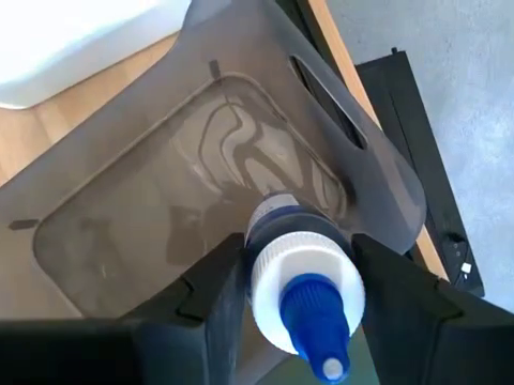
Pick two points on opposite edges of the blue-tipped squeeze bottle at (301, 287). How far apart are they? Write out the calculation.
True size: about 2.8 cm
Opposite edges: (249, 291), (362, 284)
Apparent size = sqrt((362 - 249)^2 + (291 - 284)^2) = 113 px
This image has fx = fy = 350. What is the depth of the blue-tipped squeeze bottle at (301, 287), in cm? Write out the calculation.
Depth = focal length * true size / apparent size = 350 * 2.8 / 113 = 8.7 cm
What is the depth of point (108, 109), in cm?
21.9
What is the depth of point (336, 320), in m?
0.073
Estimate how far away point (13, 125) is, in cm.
21.5
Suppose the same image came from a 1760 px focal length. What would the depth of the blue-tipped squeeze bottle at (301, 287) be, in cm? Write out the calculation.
Depth = focal length * true size / apparent size = 1760 * 2.8 / 113 = 43.6 cm
